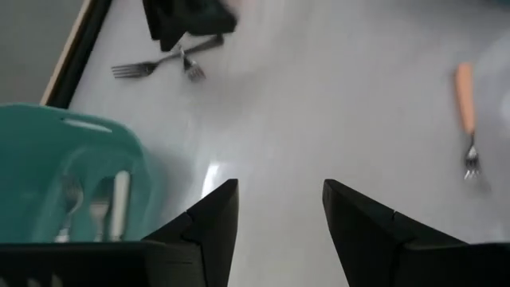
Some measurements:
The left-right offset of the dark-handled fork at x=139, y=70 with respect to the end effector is 0.198 m to the left.
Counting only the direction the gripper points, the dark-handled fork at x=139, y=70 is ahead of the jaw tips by 0.324 m.
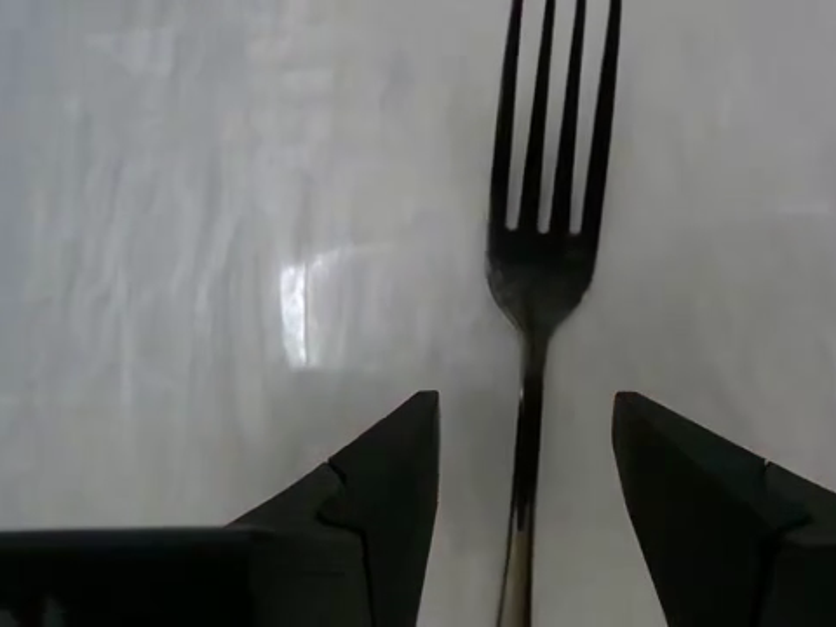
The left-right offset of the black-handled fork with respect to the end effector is 0.009 m to the right.
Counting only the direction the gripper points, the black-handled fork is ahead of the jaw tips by 0.062 m.
